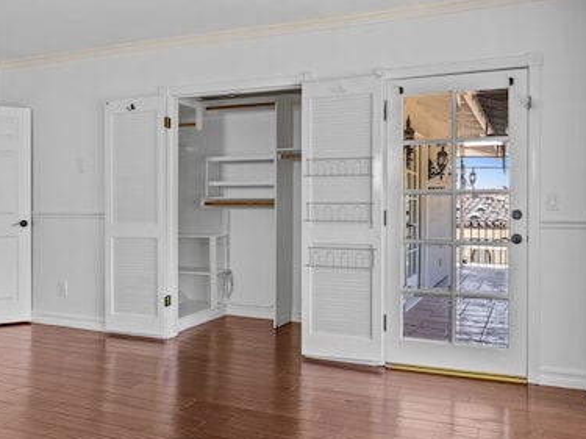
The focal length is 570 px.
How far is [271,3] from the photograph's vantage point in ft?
12.7

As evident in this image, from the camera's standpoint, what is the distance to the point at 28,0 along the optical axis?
152 inches

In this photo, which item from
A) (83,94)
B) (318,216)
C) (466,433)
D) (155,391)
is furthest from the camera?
(83,94)

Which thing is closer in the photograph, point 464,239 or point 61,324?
point 464,239

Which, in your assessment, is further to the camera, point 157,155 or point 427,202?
point 157,155

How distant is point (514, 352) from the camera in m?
3.67

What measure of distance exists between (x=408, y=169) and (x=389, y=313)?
102 cm

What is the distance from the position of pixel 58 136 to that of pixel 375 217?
10.4 ft

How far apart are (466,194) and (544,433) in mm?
1544

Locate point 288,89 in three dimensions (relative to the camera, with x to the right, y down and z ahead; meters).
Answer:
(-0.04, -1.05, 4.57)

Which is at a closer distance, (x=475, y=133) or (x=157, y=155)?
(x=475, y=133)

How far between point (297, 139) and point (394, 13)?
5.92 feet

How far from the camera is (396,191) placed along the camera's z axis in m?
4.02

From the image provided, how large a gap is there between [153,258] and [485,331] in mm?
2690

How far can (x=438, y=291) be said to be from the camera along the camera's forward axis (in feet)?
12.7

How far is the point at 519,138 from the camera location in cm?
364

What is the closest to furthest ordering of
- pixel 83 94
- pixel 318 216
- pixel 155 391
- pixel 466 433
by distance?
pixel 466 433 → pixel 155 391 → pixel 318 216 → pixel 83 94

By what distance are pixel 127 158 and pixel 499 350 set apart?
10.9 feet

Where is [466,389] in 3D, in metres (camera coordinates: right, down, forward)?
(1.07, 1.05, 3.53)

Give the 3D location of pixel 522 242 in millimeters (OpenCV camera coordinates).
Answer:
(1478, 149, 3662)

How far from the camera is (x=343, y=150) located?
4121 millimetres

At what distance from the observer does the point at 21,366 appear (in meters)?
3.99

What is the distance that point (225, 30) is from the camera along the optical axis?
4478 millimetres
